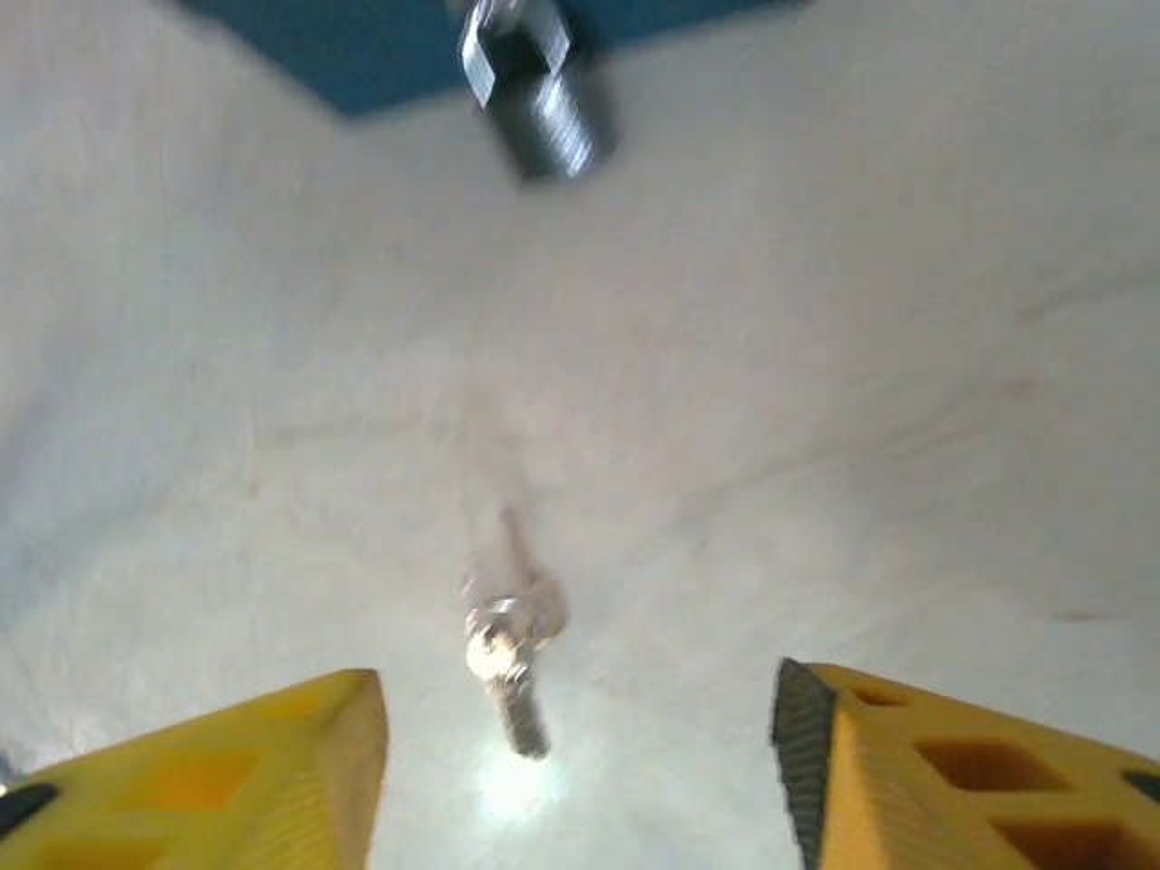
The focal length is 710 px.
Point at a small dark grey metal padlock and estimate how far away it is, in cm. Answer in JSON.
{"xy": [537, 91], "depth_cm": 19.0}
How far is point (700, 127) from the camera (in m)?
0.202
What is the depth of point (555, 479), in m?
0.210
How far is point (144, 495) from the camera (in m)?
0.269
